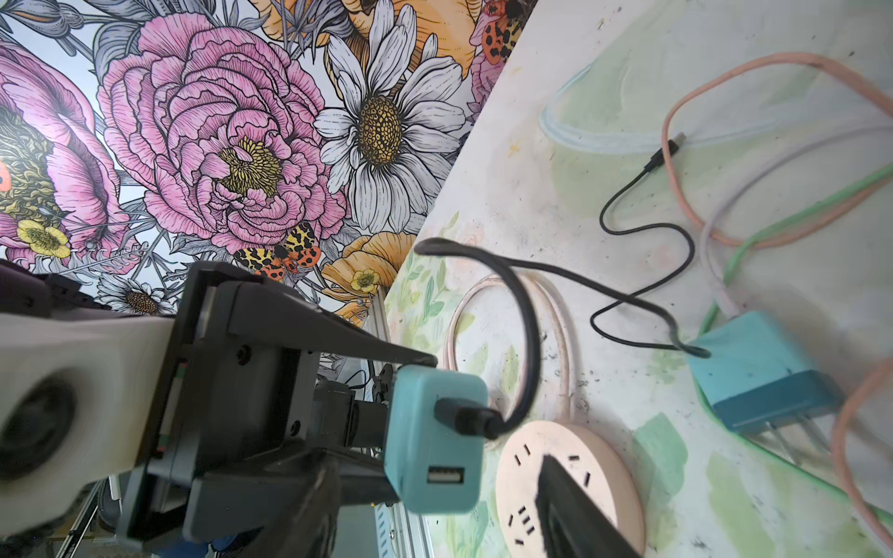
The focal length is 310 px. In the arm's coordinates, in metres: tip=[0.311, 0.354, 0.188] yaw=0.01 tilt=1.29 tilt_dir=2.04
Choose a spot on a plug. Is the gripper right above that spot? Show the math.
Plug: pixel (435, 444)
Spot straight below the gripper: (434, 474)
Gap right in the image ~ 0.003 m
Gap up in the image ~ 0.007 m
Image right, in the arm's axes = (cos(yaw), sin(yaw)) = (cos(0.01), sin(0.01)) = (1.000, 0.010)
Image up, in the arm's axes = (-sin(yaw), cos(yaw)) = (-0.010, 1.000)
Move = gap right * image right + gap up * image up = 0.003 * (1.000, 0.010) + 0.007 * (-0.010, 1.000) = (0.003, 0.007) m
New position = tip + move = (0.311, 0.354) + (0.003, 0.007) = (0.314, 0.361) m
Distance to move = sqrt(0.003**2 + 0.007**2) = 0.008 m
Lined up (within 0.02 m)? 0.008 < 0.02, so yes
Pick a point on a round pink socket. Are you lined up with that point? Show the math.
Round pink socket: pixel (603, 464)
Spot straight below the gripper: (434, 474)
Gap right in the image ~ -0.035 m (as if seen from straight overhead; perspective puts the point's pixel right of the landing spot)
Gap up in the image ~ 0.012 m
Image right, in the arm's axes = (cos(yaw), sin(yaw)) = (cos(0.01), sin(0.01)) = (1.000, 0.010)
Image up, in the arm's axes = (-sin(yaw), cos(yaw)) = (-0.010, 1.000)
Move = gap right * image right + gap up * image up = -0.035 * (1.000, 0.010) + 0.012 * (-0.010, 1.000) = (-0.035, 0.012) m
New position = tip + move = (0.311, 0.354) + (-0.035, 0.012) = (0.276, 0.366) m
Distance to move = sqrt((-0.035)**2 + 0.012**2) = 0.037 m
Lined up (within 0.02 m)? 0.037 >= 0.02, so no
